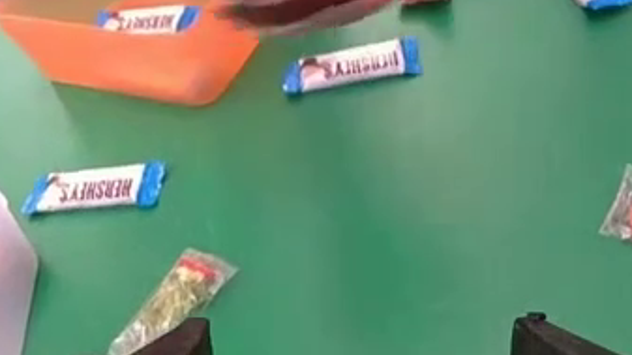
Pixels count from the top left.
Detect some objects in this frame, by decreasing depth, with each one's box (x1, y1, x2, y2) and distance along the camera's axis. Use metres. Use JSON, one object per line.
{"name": "white blue candy bar", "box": [98, 6, 201, 34], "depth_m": 0.484}
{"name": "white blue candy bar", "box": [283, 36, 422, 96], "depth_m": 0.411}
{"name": "white blue candy bar", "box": [21, 162, 167, 216], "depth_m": 0.388}

